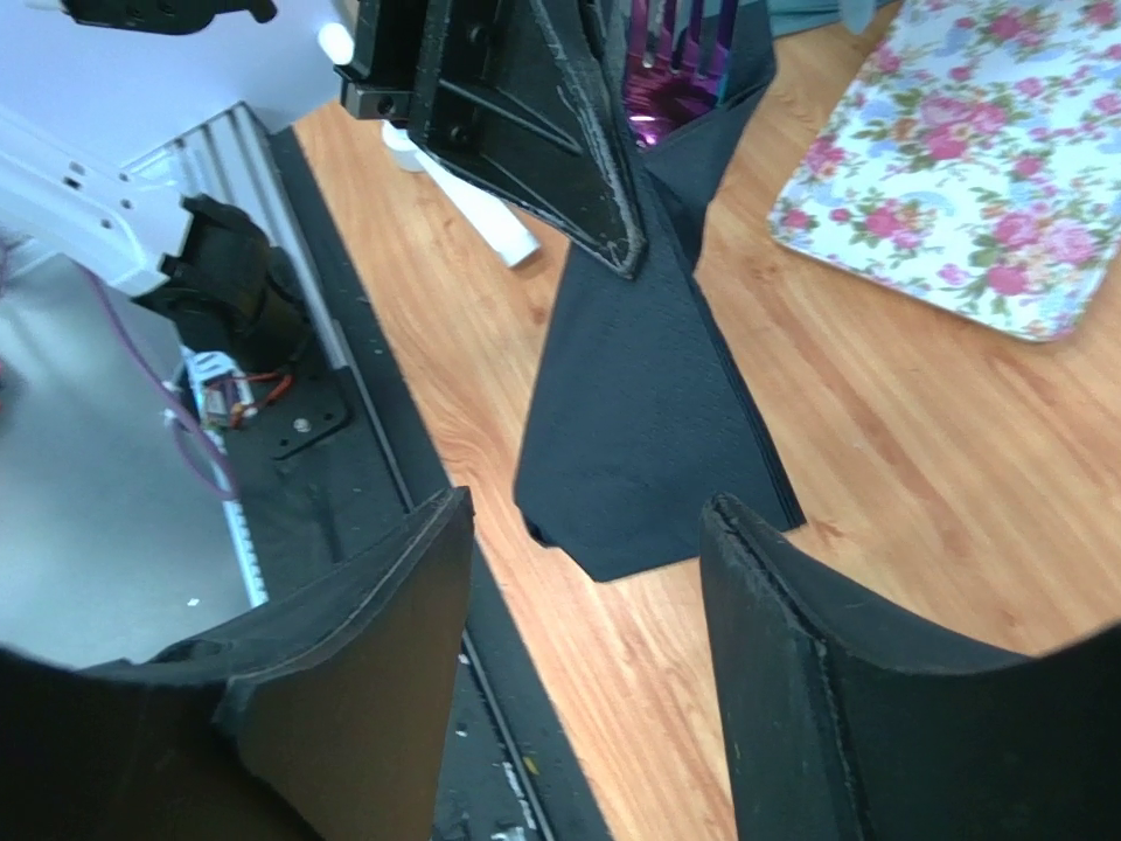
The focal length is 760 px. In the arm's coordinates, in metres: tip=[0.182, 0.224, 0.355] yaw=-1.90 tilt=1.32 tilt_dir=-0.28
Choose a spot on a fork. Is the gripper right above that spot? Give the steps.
Fork: at (674, 71)
Spot straight below the gripper: (704, 680)
Error right in the image: about 0.025 m (as if seen from straight overhead; perspective puts the point's pixel left of the landing spot)
Error up in the image: about 0.132 m
Image right, in the arm's axes = (cos(yaw), sin(yaw)) = (cos(-1.90), sin(-1.90)) = (-0.323, -0.946)
Image up, in the arm's axes = (-sin(yaw), cos(yaw)) = (0.946, -0.323)
Move = error right * image right + error up * image up = 0.025 * (-0.323, -0.946) + 0.132 * (0.946, -0.323) = (0.117, -0.066) m
Target = tip + move = (0.182, 0.224) + (0.117, -0.066) = (0.299, 0.158) m
Distance to move = sqrt(0.117^2 + (-0.066)^2) = 0.134 m
Lined up (within 0.02 m)? 0.134 >= 0.02, so no
